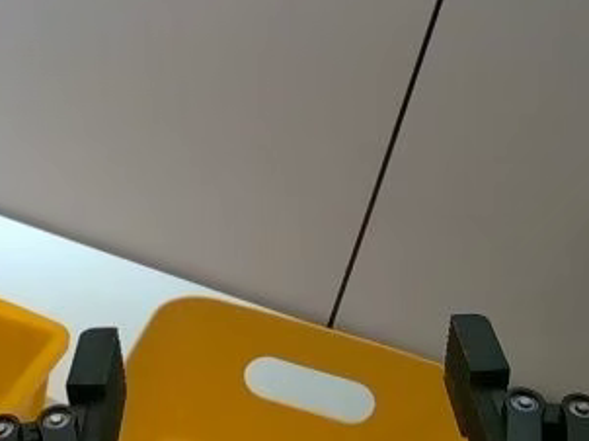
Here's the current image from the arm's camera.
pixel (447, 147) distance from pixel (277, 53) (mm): 141
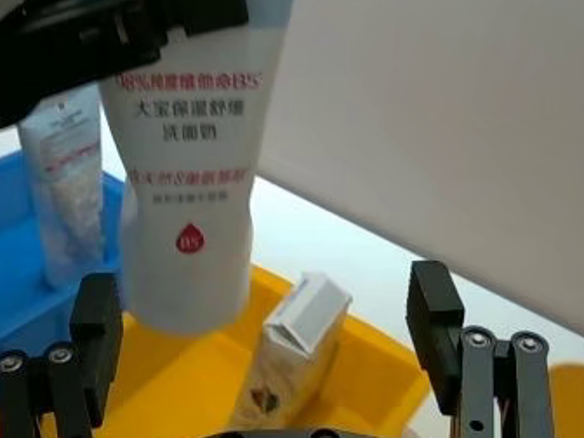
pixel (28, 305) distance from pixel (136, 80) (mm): 385
